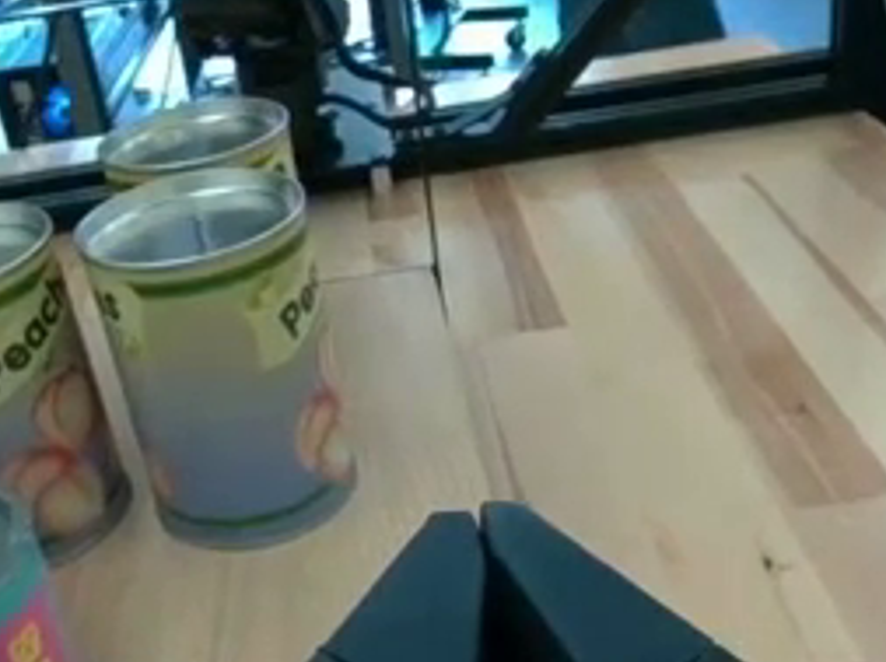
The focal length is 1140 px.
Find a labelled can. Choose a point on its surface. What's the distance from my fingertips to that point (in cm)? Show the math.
Where the fingertips would meet: at (473, 557), depth: about 11.0 cm
Labelled can: at (197, 243), depth: about 32.7 cm
Ahead = object depth - fingertip depth = 32.7 - 11.0 = 21.7 cm
Right of the fingertips: about -5.9 cm
Down from the fingertips: about -5.2 cm
Distance = sqrt(ahead^2 + right^2 + down^2) = sqrt(21.7^2 + (-5.9)^2 + (-5.2)^2) = 23.1 cm
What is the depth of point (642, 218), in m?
0.624
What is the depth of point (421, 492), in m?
0.366
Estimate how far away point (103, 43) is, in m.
2.062
